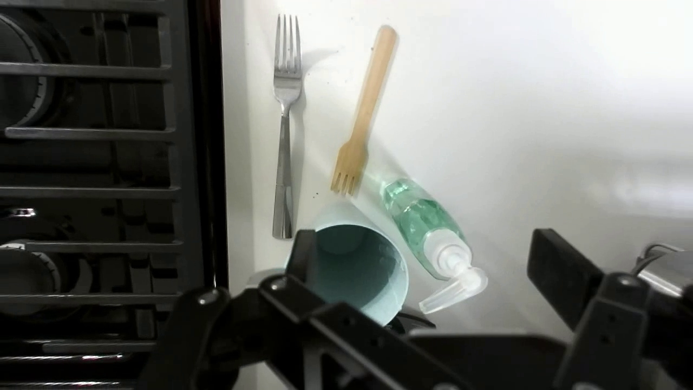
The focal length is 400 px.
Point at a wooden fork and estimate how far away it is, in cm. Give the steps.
Pixel: (365, 114)
Edges: (342, 194), (390, 26)
Span in pixels = sqrt((390 - 342)^2 + (194 - 26)^2) = 175 px
Actual span ≈ 16.2 cm
Depth = focal length * actual span / span in pixels = 400 * 16.2 / 175 = 37.0 cm
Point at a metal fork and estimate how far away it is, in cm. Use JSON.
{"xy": [285, 124], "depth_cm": 36.9}
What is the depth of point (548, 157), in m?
0.399
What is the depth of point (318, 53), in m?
0.363
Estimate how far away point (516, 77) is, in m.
0.378
